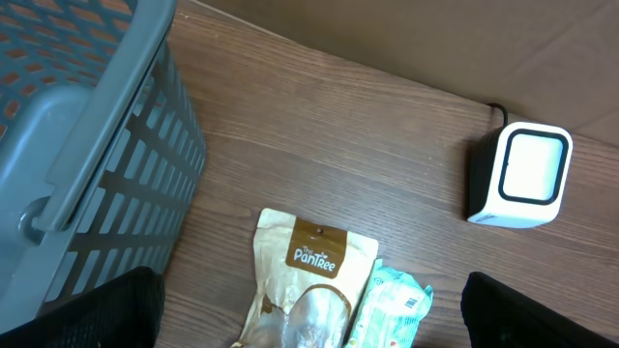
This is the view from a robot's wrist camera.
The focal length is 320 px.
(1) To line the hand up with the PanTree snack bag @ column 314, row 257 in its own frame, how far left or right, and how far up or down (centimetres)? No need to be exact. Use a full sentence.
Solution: The alignment correction needed for the PanTree snack bag @ column 314, row 257 in the end effector's frame is 1 cm right and 18 cm down.
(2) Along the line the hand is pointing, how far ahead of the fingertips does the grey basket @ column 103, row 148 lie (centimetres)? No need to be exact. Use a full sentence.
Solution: The grey basket @ column 103, row 148 lies ahead of the gripper tips, along the gripper axis, by 7 cm.
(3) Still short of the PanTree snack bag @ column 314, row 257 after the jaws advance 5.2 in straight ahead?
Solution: Yes
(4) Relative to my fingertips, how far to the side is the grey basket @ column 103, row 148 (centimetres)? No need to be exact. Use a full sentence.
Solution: Measured left/right from the fingertips, the grey basket @ column 103, row 148 sits 10 cm left.
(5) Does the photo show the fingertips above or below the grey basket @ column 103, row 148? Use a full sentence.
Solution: In the photo, the fingertips are below the grey basket @ column 103, row 148.
